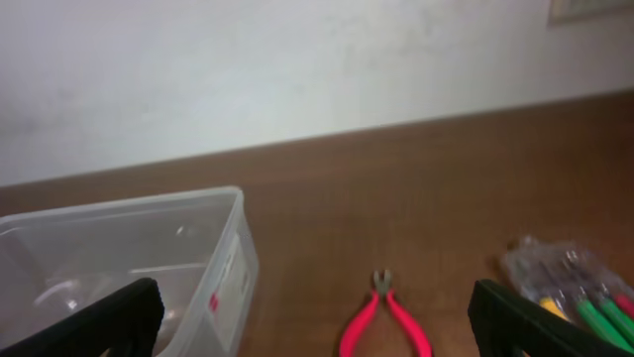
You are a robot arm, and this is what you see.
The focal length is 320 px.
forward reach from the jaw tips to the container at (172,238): 23 cm
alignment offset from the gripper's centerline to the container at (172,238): left 16 cm and down 14 cm
